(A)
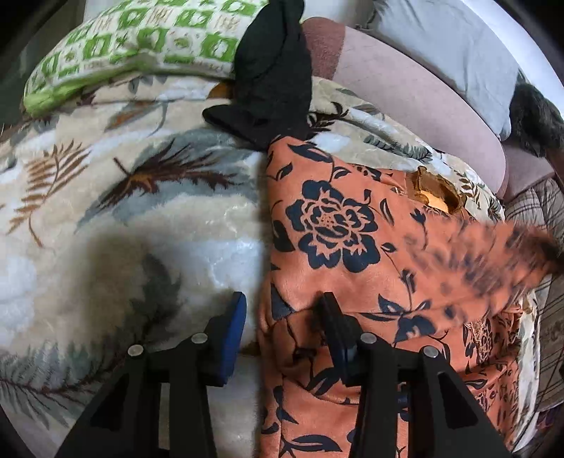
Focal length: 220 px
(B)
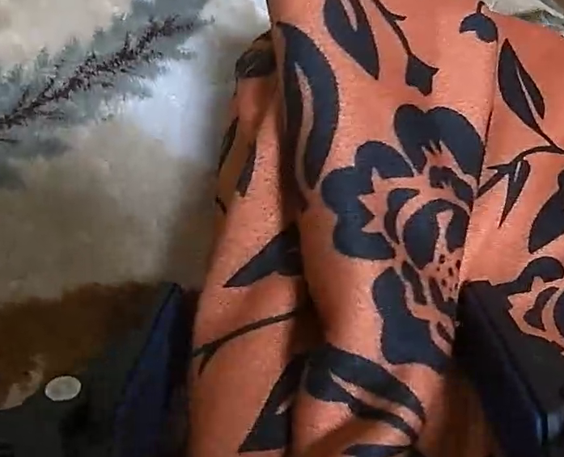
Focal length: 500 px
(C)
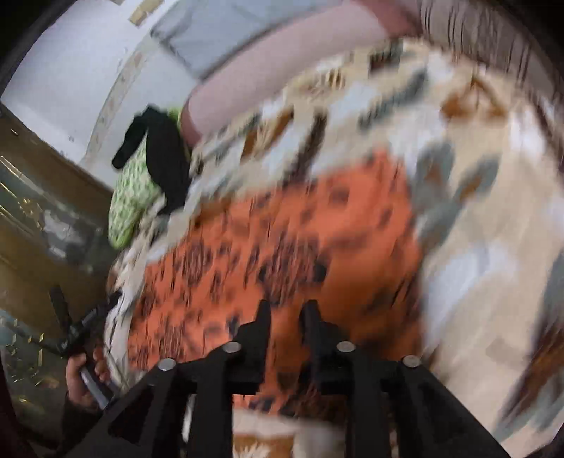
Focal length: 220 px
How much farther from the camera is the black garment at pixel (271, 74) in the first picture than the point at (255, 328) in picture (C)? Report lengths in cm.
10.9
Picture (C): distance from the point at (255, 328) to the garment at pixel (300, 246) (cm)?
12.0
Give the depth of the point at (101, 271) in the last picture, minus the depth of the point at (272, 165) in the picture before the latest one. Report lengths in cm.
83.2
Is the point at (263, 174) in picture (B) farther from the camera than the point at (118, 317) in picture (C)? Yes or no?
No.
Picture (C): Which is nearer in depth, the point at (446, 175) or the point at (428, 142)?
point at (446, 175)
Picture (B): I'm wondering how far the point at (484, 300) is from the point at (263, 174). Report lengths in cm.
5.4
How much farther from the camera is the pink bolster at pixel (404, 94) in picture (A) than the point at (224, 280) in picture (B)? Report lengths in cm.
21.9
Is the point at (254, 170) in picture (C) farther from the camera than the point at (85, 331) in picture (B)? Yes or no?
Yes.
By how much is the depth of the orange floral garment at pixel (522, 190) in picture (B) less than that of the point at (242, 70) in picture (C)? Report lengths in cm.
34.2
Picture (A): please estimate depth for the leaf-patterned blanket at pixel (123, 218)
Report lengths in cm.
11.1
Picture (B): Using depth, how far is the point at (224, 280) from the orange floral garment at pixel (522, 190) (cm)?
7.5
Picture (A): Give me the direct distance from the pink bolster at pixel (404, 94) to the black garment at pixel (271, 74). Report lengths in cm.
30.8
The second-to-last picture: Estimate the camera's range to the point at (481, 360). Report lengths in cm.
9.0
